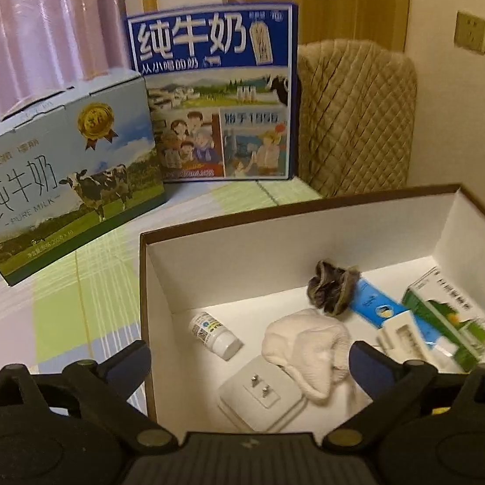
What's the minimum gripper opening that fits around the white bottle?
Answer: Roughly 1.0 inches.
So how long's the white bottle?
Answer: I'd say 2.1 inches.
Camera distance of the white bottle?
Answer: Roughly 12.1 inches from the viewpoint.
